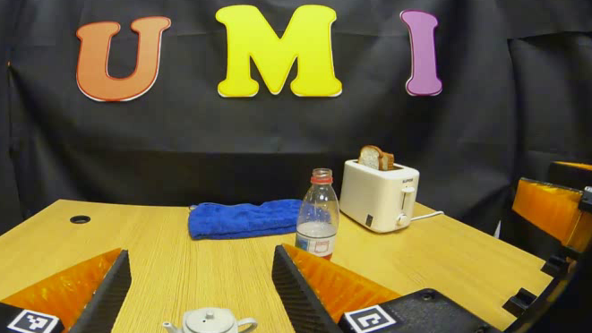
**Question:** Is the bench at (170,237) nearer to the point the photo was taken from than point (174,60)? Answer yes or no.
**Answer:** Yes.

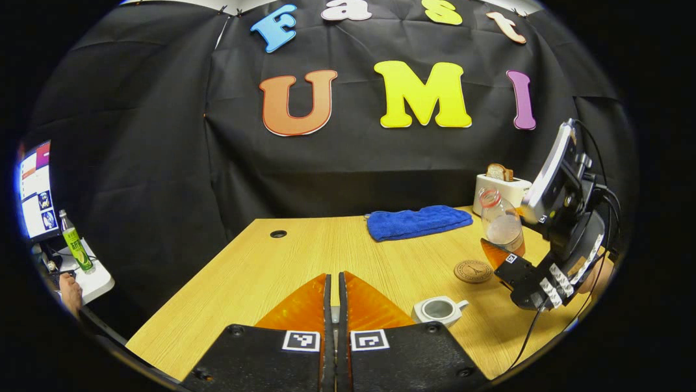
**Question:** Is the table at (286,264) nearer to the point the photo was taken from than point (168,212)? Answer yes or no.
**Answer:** Yes.

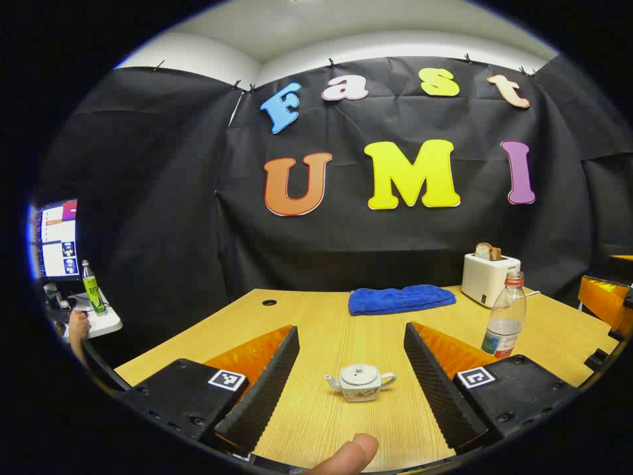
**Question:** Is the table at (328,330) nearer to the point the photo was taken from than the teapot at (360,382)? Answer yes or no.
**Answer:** No.

